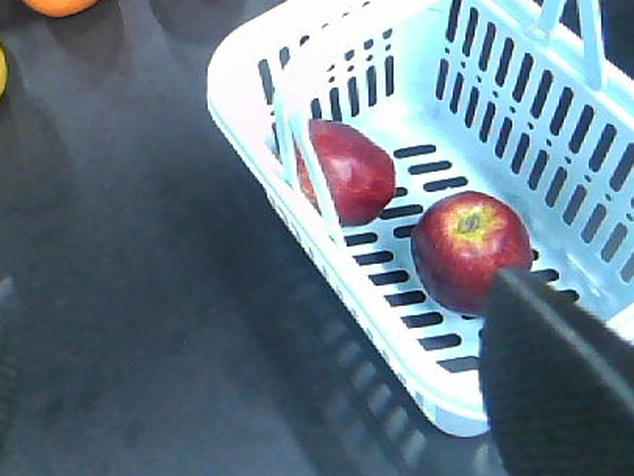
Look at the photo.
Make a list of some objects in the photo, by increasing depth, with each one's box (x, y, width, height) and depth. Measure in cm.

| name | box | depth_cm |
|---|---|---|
| dark red apple | [411, 190, 121, 125] | 46.5 |
| dark red apple | [297, 119, 98, 107] | 51.0 |

